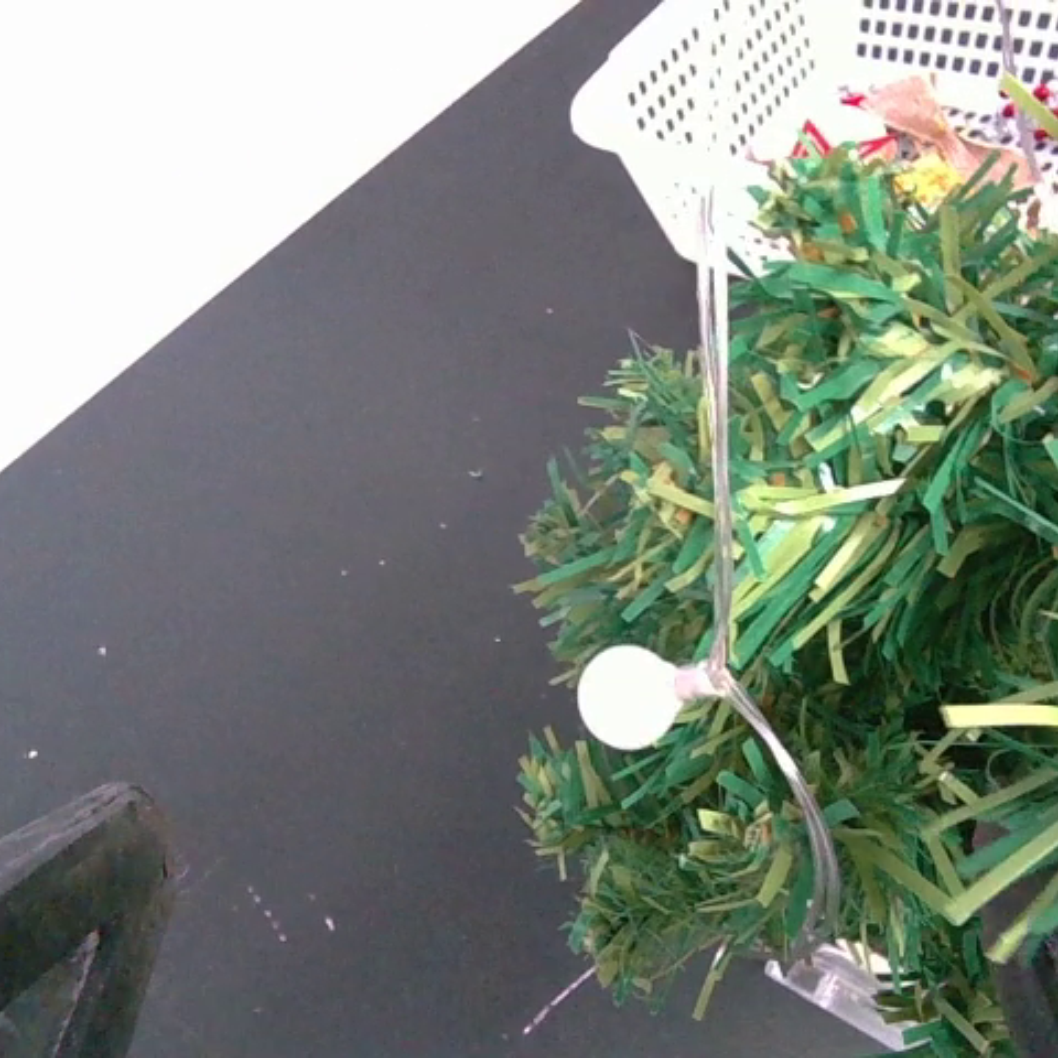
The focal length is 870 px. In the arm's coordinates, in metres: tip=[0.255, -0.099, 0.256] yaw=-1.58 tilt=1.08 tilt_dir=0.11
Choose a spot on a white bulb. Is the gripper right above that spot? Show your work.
White bulb: at (629, 688)
Going straight down, the gripper lands at: (665, 946)
Error right in the image ~ 0.004 m
Error up in the image ~ 0.025 m
Image right, in the arm's axes = (cos(yaw), sin(yaw)) = (cos(-1.58), sin(-1.58)) = (-0.009, -1.000)
Image up, in the arm's axes = (-sin(yaw), cos(yaw)) = (1.000, -0.009)
Move = error right * image right + error up * image up = 0.004 * (-0.009, -1.000) + 0.025 * (1.000, -0.009) = (0.025, -0.004) m
New position = tip + move = (0.255, -0.099) + (0.025, -0.004) = (0.280, -0.103) m
Length of the move = sqrt(0.025**2 + (-0.004)**2) = 0.025 m
Lined up (within 0.02 m)? 0.025 >= 0.02, so no
